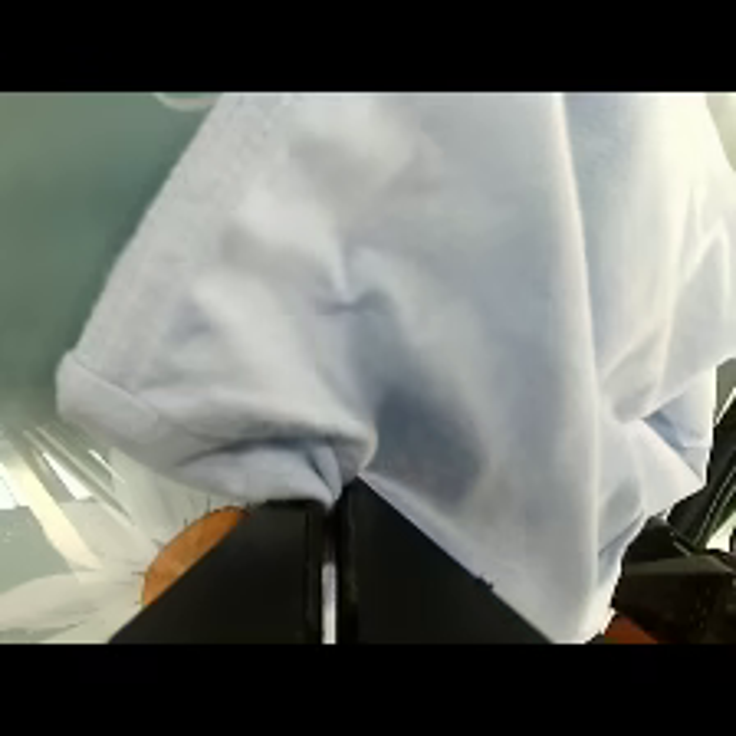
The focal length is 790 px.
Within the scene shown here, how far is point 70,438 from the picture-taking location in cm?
15.6

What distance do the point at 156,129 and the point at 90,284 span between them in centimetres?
3.0

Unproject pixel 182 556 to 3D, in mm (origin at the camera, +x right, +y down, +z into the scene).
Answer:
(-40, 44, 197)

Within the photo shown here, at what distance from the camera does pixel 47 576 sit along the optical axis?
0.554 feet

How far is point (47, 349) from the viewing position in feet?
0.469

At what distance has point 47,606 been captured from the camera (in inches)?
6.80

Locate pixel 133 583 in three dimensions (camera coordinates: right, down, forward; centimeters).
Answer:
(-5.1, 4.9, 19.1)

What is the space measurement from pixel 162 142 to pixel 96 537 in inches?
3.43

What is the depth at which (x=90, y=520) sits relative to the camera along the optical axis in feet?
0.561

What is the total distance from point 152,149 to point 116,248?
0.062ft

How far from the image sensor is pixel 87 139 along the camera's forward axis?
0.130m

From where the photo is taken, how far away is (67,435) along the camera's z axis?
0.155m

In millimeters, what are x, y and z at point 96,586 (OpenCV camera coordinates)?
(-57, 48, 182)

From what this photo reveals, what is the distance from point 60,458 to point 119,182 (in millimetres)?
56

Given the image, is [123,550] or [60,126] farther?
[123,550]

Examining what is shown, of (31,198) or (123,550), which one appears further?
(123,550)

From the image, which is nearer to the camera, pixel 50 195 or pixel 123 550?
pixel 50 195

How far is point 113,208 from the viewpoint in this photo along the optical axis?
0.140 metres

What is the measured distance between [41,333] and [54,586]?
62 mm

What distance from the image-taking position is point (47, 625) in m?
0.175

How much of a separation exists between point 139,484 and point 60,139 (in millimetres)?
80
